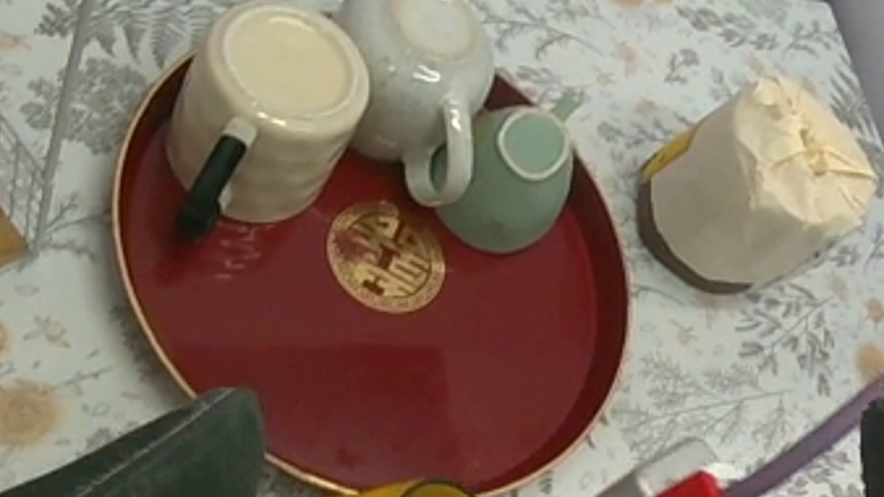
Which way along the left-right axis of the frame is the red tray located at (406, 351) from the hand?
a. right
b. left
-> b
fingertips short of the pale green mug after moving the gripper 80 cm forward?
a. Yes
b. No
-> b
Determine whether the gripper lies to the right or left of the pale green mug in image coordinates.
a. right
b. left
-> a
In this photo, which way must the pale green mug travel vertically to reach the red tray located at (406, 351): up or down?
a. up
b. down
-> b
